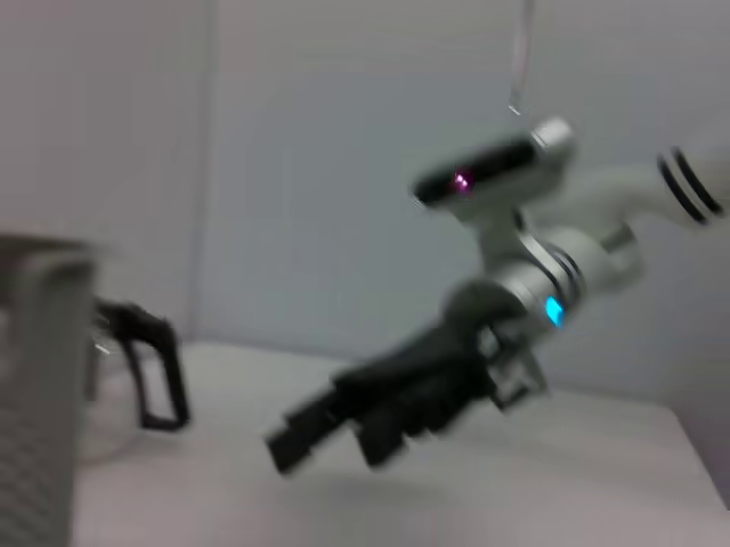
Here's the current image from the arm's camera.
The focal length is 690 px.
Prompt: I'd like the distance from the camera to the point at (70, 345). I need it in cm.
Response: 27.6 centimetres

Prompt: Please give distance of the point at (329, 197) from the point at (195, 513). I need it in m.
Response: 0.511 metres

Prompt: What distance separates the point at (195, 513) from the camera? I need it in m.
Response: 0.462 metres

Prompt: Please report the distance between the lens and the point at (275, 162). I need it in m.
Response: 0.907 metres

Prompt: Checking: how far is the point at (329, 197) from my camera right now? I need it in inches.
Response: 35.3 inches

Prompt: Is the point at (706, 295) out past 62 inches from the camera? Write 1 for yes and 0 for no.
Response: 0

